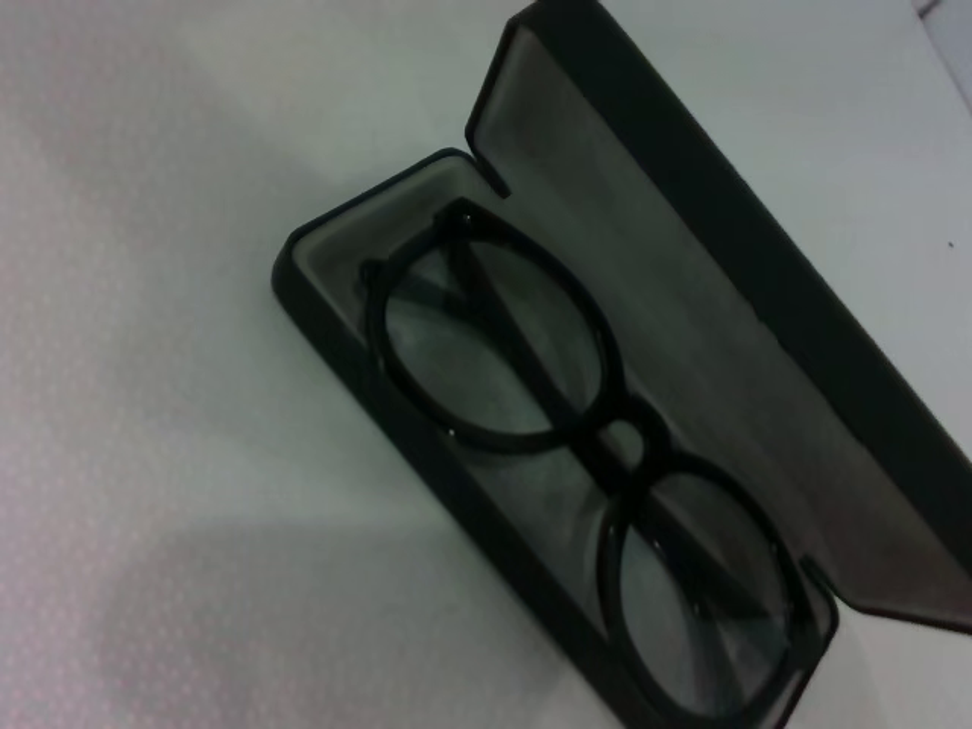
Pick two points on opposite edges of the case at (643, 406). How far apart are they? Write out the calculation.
Physical size ≈ 15.6 cm
Edge pixels: (438, 152), (831, 638)
Size in the image = sqrt((831 - 438)^2 + (638 - 152)^2) = 625 px
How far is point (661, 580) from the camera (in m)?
0.22
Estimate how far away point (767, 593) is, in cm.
22.7
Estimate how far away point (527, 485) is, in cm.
20.9
